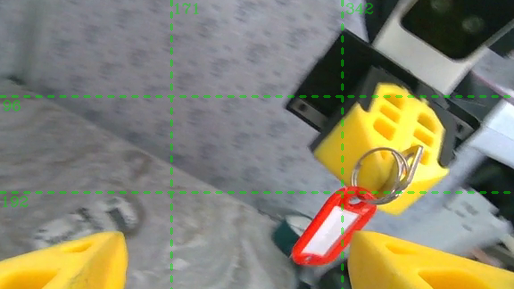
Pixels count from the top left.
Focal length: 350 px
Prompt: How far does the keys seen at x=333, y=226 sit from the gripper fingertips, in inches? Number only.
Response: 2.6

